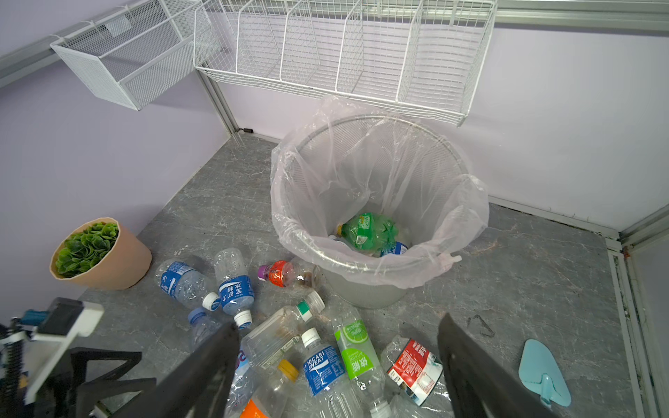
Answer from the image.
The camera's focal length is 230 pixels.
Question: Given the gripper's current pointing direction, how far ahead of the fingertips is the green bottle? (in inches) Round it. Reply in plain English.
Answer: Estimated 15 inches.

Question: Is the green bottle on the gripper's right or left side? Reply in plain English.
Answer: Right, judging by the image.

